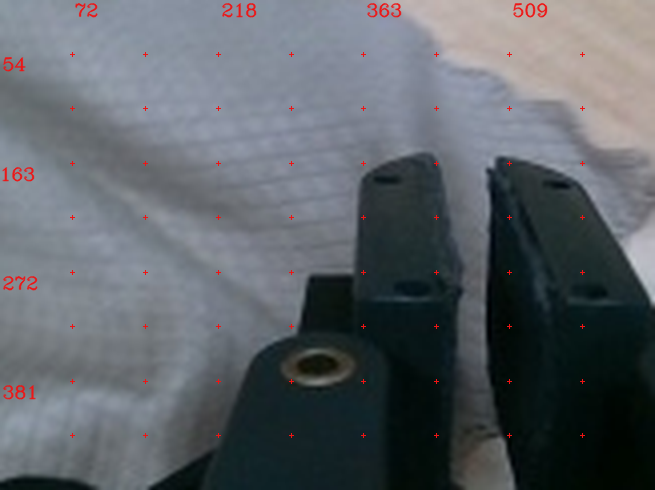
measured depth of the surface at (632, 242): 12.7 cm
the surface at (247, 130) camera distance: 12.3 cm
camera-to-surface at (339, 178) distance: 11.9 cm
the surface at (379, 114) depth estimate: 12.4 cm
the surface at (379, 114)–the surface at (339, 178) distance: 1.2 cm
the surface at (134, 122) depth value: 12.6 cm
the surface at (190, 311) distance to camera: 11.1 cm
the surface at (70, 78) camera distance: 13.1 cm
